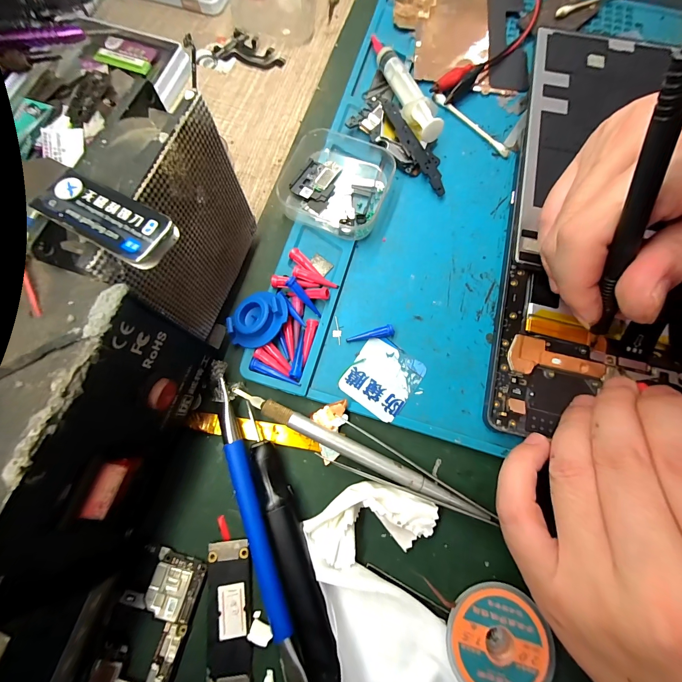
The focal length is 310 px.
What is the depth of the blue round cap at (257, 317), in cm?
17.2
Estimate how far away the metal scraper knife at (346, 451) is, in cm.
15.7
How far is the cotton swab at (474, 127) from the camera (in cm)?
21.5
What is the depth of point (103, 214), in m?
0.094
